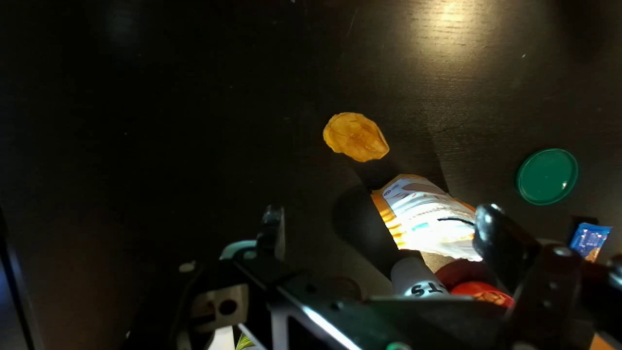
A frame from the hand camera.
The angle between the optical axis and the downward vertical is 19°.
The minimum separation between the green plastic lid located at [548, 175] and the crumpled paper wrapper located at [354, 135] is 206 mm.
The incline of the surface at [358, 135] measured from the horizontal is 3°.
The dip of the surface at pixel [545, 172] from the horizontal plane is 1°.
